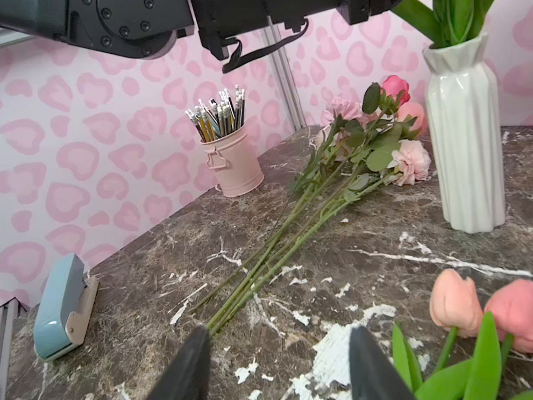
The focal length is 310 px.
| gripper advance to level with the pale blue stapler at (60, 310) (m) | 0.208 |
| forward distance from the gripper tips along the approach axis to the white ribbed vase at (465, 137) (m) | 0.209 |
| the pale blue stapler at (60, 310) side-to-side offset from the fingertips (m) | left 0.271 |
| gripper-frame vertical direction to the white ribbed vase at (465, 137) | down |
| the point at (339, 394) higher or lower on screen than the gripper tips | lower |
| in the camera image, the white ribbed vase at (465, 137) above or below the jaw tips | above |
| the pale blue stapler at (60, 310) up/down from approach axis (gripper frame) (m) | down 0.236 |
